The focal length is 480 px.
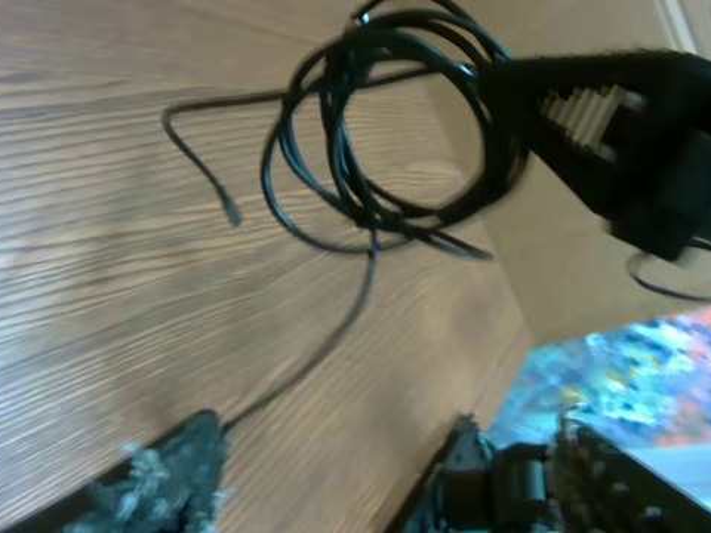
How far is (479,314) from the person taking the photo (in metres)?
0.831

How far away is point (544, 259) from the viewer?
3.121ft

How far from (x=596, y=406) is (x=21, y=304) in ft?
3.342

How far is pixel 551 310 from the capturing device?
3.182 ft

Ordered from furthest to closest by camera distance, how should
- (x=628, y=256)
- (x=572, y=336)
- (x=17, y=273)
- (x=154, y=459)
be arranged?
(x=572, y=336) → (x=628, y=256) → (x=17, y=273) → (x=154, y=459)

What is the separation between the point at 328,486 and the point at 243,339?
16.0cm

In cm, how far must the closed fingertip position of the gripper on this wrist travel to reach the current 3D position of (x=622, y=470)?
4.3

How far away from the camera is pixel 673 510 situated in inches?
2.26

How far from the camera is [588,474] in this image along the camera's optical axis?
0.074m

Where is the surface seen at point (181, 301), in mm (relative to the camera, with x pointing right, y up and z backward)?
(-140, -28, -401)

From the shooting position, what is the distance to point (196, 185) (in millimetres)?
451

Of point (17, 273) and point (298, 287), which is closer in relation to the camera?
point (17, 273)

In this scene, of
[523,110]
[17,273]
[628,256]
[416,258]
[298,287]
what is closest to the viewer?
[523,110]

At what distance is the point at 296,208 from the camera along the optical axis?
0.549 meters

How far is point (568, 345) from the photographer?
98.0 centimetres

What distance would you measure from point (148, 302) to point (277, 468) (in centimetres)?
17.6

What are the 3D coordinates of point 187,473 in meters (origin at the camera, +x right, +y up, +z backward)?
(-0.027, -0.034, -0.080)

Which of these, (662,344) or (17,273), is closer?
(17,273)

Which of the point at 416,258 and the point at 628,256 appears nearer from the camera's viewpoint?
the point at 416,258

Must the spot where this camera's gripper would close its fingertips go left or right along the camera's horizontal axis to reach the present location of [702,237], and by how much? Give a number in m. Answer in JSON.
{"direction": "right", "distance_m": 0.133}

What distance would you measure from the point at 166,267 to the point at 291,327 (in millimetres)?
135

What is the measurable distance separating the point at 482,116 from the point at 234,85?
39.1 cm

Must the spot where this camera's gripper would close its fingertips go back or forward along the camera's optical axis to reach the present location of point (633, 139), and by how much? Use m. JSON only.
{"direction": "forward", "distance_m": 0.083}

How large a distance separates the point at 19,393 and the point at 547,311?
2.957 ft

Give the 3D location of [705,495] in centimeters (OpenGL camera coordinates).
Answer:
(28.5, -18.6, -36.6)

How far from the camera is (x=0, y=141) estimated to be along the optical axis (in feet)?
1.110

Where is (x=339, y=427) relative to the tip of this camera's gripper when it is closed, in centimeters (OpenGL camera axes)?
(-2.2, -12.9, -39.4)
